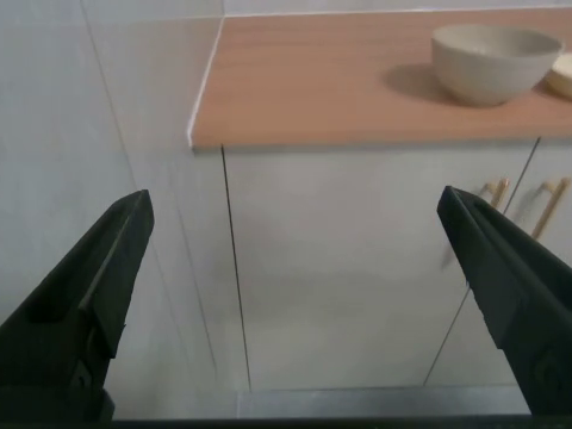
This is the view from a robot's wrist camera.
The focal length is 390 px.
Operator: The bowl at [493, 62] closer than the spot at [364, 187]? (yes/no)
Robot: Yes.
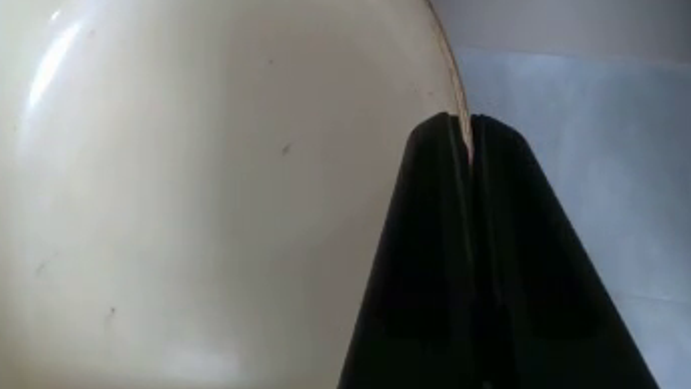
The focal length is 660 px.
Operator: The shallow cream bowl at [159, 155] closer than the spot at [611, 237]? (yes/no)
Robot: Yes.
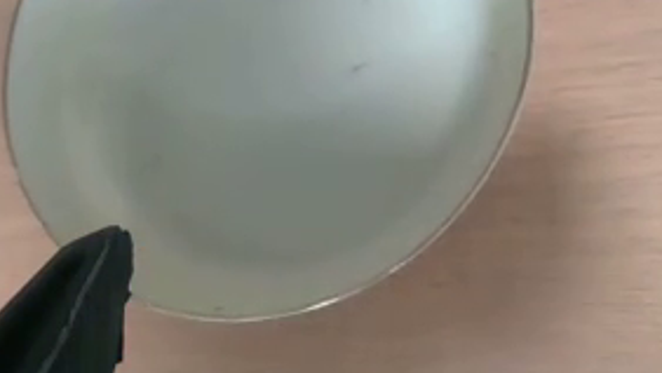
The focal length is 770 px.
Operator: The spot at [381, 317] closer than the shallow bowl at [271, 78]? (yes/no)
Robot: Yes.
